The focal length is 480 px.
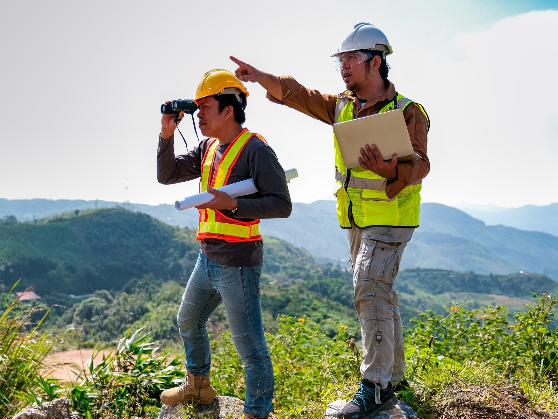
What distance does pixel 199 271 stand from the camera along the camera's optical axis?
8.84ft

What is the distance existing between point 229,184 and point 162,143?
586 millimetres

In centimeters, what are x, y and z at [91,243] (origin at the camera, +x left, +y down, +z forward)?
(3025, 552, 7593)

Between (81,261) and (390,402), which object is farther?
(81,261)

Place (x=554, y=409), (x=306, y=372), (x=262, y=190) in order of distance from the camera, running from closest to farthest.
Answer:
1. (x=262, y=190)
2. (x=554, y=409)
3. (x=306, y=372)

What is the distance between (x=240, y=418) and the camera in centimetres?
297

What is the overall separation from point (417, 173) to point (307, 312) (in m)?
41.0

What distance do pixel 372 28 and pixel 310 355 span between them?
117 inches

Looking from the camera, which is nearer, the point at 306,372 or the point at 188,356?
the point at 188,356

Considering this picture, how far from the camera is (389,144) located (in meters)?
2.44

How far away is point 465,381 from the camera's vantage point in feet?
10.3

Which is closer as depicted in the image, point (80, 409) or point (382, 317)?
point (382, 317)

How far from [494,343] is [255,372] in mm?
2847

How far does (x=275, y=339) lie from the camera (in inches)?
182

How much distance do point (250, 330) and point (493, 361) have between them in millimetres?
2482

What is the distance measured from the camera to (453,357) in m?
4.22

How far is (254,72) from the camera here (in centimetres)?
290

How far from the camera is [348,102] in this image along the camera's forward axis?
2853 millimetres

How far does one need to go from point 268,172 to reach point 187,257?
77.9 metres

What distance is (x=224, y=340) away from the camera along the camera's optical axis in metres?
5.05

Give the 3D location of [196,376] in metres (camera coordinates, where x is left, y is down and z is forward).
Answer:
(0.52, 1.04, 2.95)

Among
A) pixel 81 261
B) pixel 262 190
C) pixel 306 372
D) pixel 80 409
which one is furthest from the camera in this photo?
pixel 81 261

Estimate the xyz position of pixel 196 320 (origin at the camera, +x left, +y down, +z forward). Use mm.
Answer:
(486, 652, 2782)
